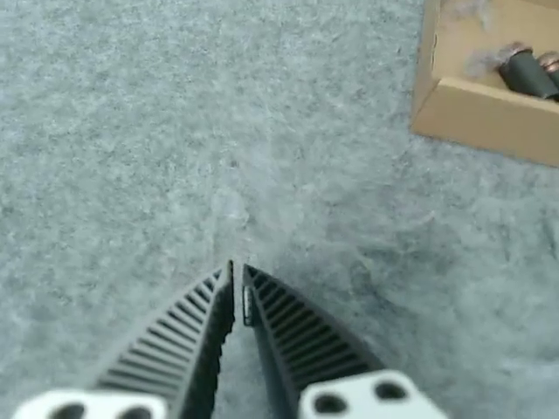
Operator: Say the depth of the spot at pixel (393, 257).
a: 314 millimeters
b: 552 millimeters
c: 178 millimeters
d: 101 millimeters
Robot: c
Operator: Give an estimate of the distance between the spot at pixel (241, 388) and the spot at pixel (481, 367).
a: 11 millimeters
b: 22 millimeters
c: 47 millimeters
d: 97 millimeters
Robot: d
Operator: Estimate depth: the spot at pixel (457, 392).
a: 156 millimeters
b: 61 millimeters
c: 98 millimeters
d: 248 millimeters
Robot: a
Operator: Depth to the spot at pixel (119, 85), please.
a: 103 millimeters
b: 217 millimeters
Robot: b
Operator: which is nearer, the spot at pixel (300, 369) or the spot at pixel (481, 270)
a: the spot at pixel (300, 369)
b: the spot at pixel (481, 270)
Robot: a
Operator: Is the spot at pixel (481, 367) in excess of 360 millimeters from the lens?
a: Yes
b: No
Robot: b
